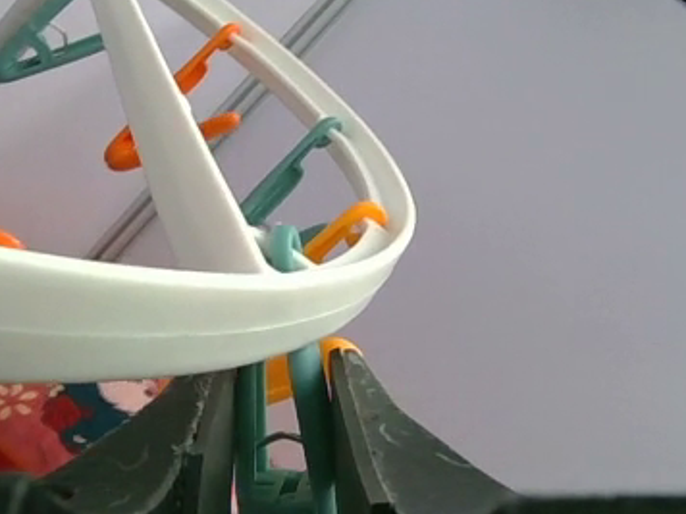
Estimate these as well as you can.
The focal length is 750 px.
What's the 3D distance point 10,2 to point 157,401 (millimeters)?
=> 664 mm
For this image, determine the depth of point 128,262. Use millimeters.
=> 1086 mm
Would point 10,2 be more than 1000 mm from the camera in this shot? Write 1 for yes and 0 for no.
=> 0
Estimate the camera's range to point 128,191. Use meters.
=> 1.044 m
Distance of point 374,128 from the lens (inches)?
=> 40.4 in
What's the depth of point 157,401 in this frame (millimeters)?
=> 103 mm
